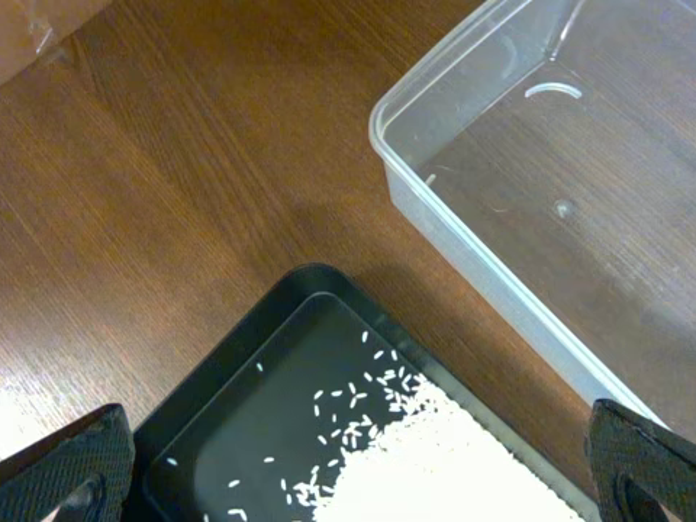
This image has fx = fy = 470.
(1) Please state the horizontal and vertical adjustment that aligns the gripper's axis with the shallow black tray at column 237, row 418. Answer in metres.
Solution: It's 0.077 metres left and 0.142 metres down.
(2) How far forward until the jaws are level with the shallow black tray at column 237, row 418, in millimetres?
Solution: Approximately 146 millimetres.
